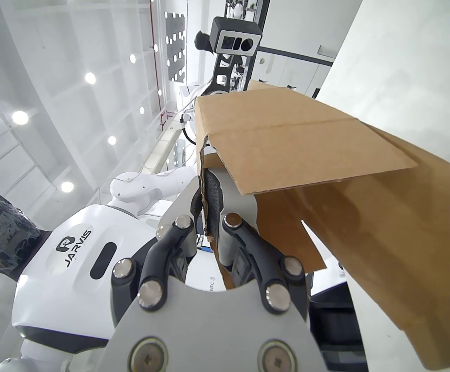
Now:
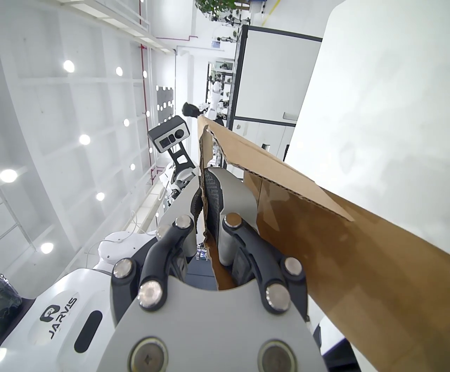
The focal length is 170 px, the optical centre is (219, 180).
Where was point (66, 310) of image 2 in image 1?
[81, 242]
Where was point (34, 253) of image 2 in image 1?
[55, 192]
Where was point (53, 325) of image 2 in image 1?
[69, 255]
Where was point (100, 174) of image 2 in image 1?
[109, 117]
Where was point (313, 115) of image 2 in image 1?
[360, 47]
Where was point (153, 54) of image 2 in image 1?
out of view
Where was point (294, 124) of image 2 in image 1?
[330, 63]
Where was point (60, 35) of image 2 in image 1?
out of view
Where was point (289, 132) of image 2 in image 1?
[322, 72]
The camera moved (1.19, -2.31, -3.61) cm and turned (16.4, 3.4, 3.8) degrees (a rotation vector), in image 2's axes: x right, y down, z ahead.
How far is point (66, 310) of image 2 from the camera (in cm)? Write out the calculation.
In image 1: (81, 242)
Lens distortion: too large to triangulate
Estimated depth ≈ 28.0 cm
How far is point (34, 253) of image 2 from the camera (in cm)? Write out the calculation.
In image 1: (55, 192)
Lens distortion: too large to triangulate
Estimated depth ≈ 276.9 cm
